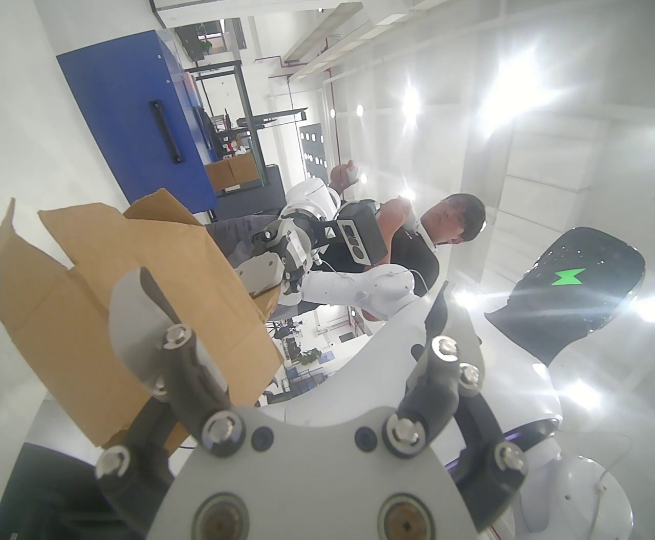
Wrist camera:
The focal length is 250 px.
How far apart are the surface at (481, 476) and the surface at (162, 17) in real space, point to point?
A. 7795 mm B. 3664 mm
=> A. 7795 mm
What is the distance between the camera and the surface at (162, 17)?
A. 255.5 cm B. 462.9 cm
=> B. 462.9 cm
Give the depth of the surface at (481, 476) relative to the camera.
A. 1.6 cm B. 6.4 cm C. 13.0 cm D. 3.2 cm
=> B. 6.4 cm
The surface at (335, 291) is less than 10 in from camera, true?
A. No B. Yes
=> A. No
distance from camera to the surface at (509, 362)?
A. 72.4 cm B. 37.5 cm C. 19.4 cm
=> B. 37.5 cm
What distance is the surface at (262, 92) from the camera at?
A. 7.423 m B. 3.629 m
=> A. 7.423 m
